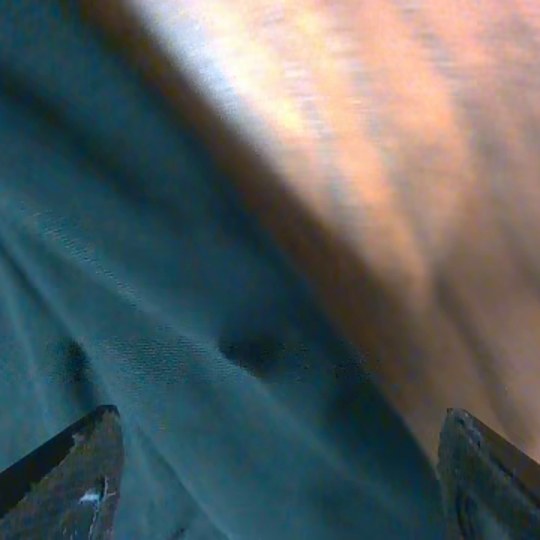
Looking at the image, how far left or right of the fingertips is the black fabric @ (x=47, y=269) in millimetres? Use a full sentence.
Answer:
Laterally, the black fabric @ (x=47, y=269) lies away from the gripper tips by 78 millimeters to the left.
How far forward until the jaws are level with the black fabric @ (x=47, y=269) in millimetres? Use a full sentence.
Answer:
The approach-axis offset between the TCP and the black fabric @ (x=47, y=269) is 74 millimeters.
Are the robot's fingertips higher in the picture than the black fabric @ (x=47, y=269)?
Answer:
No.
